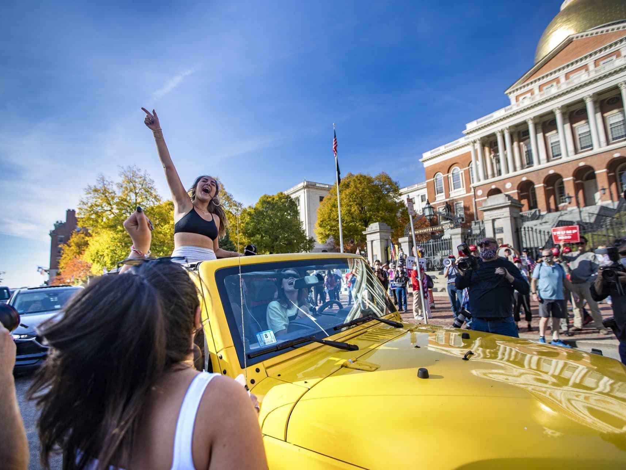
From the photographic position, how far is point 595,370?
1.64 meters

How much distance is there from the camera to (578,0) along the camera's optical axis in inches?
1336

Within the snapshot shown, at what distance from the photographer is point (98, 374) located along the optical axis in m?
0.88

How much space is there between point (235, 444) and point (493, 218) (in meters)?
16.0

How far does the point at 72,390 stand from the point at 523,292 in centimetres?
459

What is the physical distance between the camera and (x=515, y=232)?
14.1 m

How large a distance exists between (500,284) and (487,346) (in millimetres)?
2395

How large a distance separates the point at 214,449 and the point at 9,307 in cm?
88

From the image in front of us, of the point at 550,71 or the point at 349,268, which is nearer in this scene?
the point at 349,268

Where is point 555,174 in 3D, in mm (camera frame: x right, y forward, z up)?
(24456, 32124, 6126)

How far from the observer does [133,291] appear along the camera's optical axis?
95 centimetres

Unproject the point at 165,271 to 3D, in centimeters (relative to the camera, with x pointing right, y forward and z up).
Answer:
(-49, 110, -12)

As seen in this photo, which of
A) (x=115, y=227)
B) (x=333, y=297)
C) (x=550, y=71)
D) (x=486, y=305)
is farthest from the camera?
(x=550, y=71)

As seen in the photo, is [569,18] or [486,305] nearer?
[486,305]

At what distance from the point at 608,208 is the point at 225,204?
26.9 metres

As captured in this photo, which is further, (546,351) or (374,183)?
(374,183)

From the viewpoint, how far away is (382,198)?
1381 inches

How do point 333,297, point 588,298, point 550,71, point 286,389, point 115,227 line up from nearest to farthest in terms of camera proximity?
point 286,389, point 333,297, point 588,298, point 115,227, point 550,71

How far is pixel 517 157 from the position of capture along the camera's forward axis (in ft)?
115

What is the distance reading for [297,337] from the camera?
7.05ft

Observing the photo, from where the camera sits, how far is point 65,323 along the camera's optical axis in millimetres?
913

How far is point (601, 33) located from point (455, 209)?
21.4m

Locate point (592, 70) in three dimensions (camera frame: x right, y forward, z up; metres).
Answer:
(25.63, 29.08, 15.08)
